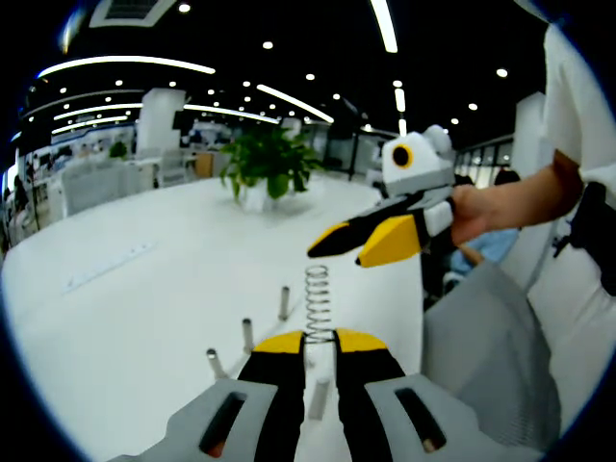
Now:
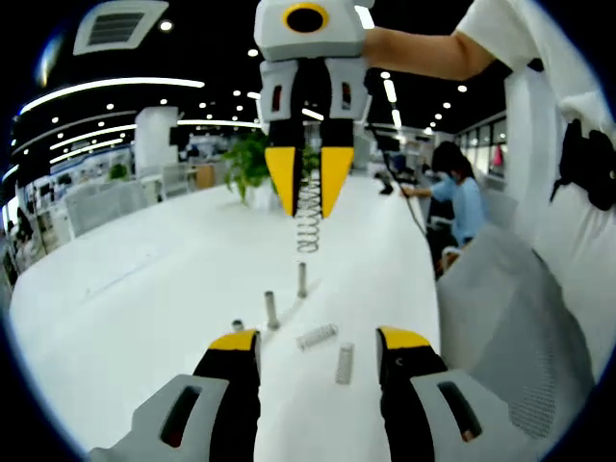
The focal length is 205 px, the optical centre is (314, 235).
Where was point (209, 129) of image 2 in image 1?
[214, 117]
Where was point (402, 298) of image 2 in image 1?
[387, 329]
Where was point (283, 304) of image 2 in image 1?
[261, 327]
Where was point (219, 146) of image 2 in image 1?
[223, 135]
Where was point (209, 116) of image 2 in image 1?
[216, 104]
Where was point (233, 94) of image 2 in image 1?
[242, 85]
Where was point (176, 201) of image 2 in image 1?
[172, 190]
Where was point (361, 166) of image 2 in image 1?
[360, 171]
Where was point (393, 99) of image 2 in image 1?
[401, 109]
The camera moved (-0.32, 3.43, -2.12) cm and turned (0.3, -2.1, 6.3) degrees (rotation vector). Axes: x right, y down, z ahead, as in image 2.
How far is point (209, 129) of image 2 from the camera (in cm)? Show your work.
Same point in image 1: (214, 117)
Lens distortion: too large to triangulate
Depth by eye ≈ 464.0 cm
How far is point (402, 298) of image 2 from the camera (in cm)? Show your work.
Same point in image 1: (387, 329)
Lens distortion: too large to triangulate
Depth by eye ≈ 30.5 cm
